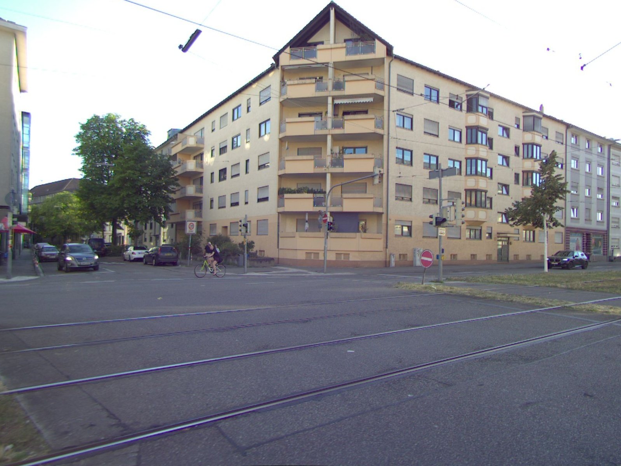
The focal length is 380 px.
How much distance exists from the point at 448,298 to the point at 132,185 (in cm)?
3624

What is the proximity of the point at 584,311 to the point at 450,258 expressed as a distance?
2624 cm

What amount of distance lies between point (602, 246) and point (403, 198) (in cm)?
3920

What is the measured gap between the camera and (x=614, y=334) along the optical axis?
673cm

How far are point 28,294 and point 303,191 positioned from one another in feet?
67.2

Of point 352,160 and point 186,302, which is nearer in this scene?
point 186,302

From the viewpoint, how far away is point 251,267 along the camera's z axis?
80.1 ft

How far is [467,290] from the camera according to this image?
12578 mm

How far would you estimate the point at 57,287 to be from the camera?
11.9 metres

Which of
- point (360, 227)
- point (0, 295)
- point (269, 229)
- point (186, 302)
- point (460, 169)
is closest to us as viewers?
point (186, 302)

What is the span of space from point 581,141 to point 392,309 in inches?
2130

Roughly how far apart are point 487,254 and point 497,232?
2260mm

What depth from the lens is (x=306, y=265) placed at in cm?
2609

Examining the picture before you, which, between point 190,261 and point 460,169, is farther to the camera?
point 460,169

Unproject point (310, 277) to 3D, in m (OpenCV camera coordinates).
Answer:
(-0.02, 2.03, 18.42)

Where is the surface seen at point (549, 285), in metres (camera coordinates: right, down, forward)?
(8.76, 1.86, 14.56)

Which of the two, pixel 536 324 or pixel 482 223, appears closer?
pixel 536 324

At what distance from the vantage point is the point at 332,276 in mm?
18577

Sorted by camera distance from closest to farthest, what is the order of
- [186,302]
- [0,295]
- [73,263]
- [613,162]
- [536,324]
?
1. [536,324]
2. [186,302]
3. [0,295]
4. [73,263]
5. [613,162]

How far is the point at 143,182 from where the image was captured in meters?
39.8

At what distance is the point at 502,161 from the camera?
132 feet

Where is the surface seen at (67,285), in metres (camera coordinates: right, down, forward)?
(-8.43, 1.73, 12.77)

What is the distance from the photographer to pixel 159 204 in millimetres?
43236
